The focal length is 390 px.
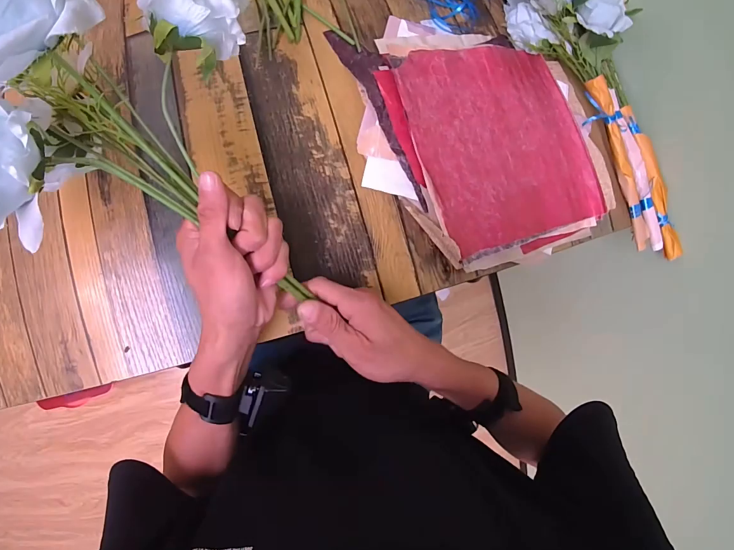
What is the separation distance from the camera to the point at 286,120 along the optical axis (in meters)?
0.401

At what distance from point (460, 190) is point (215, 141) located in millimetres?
277

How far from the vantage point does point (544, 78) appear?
1.552 feet

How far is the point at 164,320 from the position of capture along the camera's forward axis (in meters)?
0.367

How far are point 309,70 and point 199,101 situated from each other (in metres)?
0.130

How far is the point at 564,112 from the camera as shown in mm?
475

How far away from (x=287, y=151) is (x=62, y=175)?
23.2 cm

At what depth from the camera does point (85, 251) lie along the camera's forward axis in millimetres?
344

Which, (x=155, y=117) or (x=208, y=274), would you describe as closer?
(x=208, y=274)

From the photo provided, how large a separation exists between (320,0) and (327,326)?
0.406 metres

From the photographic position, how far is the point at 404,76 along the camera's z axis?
415 mm

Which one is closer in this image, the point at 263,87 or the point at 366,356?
the point at 366,356

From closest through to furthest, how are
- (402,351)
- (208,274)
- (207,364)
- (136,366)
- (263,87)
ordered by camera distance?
(208,274) < (207,364) < (402,351) < (136,366) < (263,87)

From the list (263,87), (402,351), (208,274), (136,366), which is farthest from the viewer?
(263,87)

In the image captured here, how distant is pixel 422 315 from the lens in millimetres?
630

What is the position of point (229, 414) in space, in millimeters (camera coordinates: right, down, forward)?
(-124, 128, 327)

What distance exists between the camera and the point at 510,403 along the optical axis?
0.369 metres

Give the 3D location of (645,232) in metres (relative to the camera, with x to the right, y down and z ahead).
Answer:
(0.452, -0.071, 0.514)

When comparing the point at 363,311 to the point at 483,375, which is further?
the point at 483,375

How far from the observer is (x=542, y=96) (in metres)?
0.470

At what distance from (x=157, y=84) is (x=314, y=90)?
185mm

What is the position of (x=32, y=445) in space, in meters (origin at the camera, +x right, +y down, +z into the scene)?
(-1.146, 0.595, 0.885)

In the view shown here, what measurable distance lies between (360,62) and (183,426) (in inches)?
17.30
